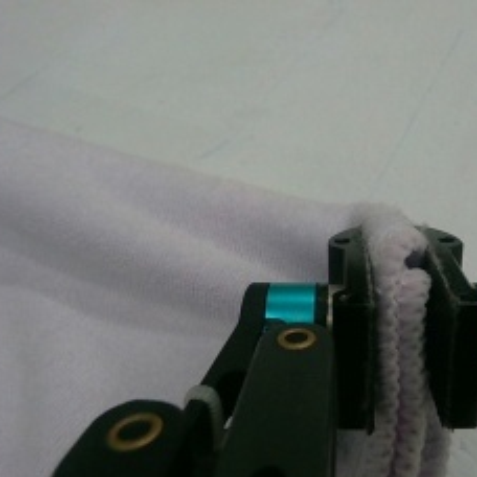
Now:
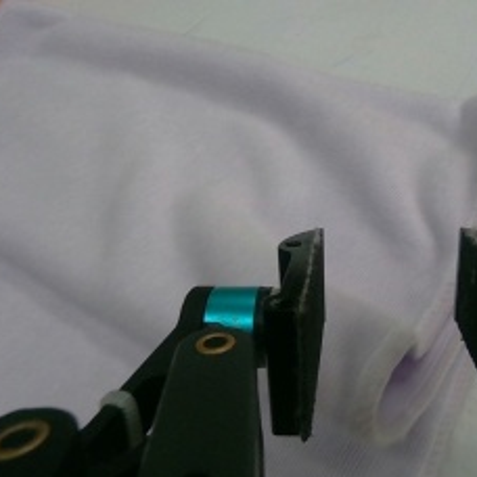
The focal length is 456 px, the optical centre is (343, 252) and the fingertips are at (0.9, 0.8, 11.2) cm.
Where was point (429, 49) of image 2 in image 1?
[329, 138]
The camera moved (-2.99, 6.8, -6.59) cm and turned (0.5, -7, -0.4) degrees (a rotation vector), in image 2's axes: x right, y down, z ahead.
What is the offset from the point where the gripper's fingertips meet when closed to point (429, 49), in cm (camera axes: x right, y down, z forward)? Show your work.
In image 1: (329, 138)
Lens distortion: small
With the camera's turn undone = (329, 138) rotated by (-0.5, 7, 0.4) degrees = (386, 142)
Shift in y = 142 - 49 = 93 px
Pixels from centre = 142 - 252 = -110 px
Depth = (focal length * move down - pixels from centre * move ahead) / shift = (456 * 6.8 - (-110) * (-6.59)) / 93 = (3100.8 - 724.9) / 93 = 2375.9 / 93 = 25.5 cm
Right of the camera = (x - centre x) * depth / focal length = (429 - 343) * 25.5 / 456 = 4.8 cm
Down from the camera = (y - centre y) * depth / focal length = (49 - 252) * 25.5 / 456 = -11.4 cm
Offset = (right, down, depth) - fingertips = (4.8, -11.4, 25.5) - (0.9, 0.8, 11.2) = (3.9, -12.2, 14.3) cm
Between the fingers? no
